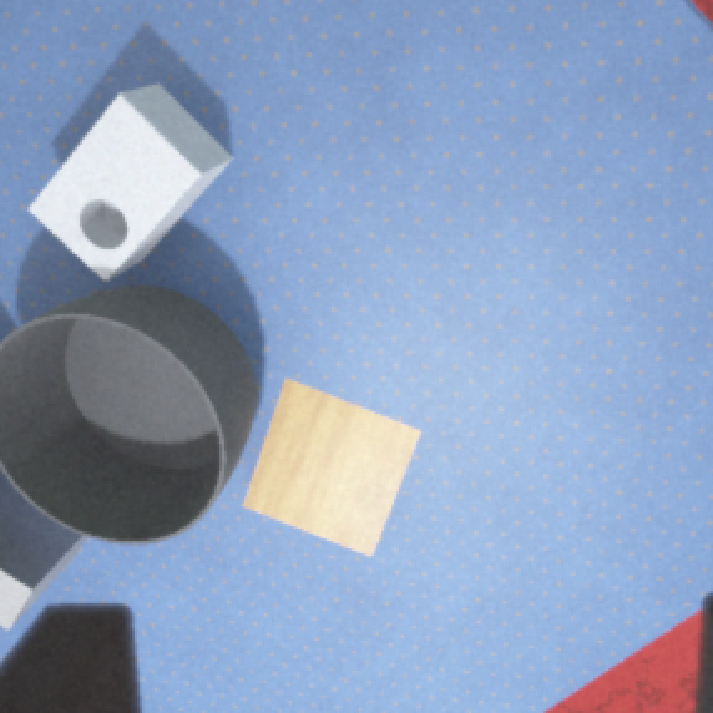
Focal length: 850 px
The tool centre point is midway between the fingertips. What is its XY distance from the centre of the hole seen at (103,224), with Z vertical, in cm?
18.6
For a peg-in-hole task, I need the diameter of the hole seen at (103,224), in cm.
2.2
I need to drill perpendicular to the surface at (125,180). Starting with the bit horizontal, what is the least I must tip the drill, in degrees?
90
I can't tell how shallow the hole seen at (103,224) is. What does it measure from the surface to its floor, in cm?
2.0
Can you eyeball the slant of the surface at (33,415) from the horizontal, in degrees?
83
